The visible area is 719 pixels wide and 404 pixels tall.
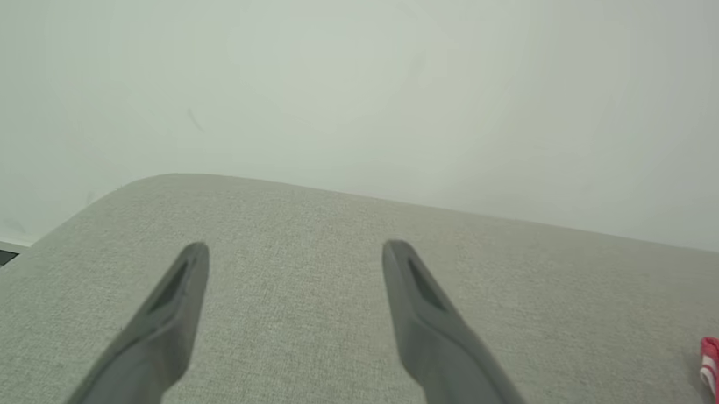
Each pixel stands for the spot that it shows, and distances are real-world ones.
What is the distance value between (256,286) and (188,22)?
458mm

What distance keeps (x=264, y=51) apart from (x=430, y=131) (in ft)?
0.85

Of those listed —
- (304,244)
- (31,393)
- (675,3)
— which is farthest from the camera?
(675,3)

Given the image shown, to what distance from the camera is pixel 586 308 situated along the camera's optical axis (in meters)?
0.34

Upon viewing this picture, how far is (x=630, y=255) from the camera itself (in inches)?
17.63

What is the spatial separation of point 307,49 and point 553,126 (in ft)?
1.15

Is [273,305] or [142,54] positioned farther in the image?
[142,54]

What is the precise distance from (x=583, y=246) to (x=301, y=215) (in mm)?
277

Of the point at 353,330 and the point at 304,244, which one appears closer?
the point at 353,330

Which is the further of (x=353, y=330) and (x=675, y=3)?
(x=675, y=3)

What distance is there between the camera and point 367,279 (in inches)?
12.94

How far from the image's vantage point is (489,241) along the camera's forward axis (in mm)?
424

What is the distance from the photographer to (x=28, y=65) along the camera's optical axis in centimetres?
61.8

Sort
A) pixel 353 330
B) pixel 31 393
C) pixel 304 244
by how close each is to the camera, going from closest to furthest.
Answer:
pixel 31 393
pixel 353 330
pixel 304 244

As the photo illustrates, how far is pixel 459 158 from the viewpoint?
2.129 ft

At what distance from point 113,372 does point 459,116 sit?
0.61 meters

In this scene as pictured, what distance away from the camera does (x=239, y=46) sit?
0.60 m

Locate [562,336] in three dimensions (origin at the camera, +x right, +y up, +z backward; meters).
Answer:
(0.137, -0.092, -0.303)

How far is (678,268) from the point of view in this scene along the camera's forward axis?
1.429ft

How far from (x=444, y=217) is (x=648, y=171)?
1.184ft

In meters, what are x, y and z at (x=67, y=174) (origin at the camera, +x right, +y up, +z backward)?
(-0.508, 0.052, -0.681)

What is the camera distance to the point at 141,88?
0.62 metres

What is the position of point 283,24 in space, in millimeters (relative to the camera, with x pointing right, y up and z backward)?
(-103, 240, -590)
